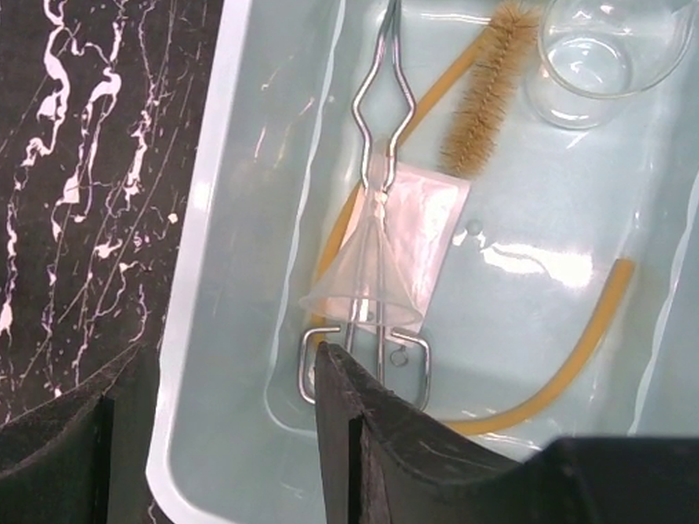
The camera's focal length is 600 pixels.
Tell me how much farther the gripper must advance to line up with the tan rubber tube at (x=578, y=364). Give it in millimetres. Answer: 86 mm
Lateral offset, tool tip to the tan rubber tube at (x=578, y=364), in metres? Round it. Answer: right by 0.18 m
